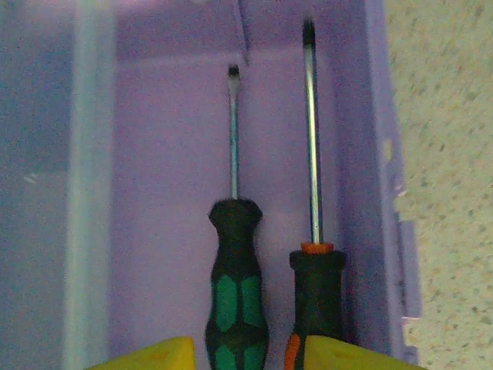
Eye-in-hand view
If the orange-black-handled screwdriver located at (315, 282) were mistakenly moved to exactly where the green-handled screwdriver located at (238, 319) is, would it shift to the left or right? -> Left.
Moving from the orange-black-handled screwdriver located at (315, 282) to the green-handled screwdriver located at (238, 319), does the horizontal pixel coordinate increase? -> No.
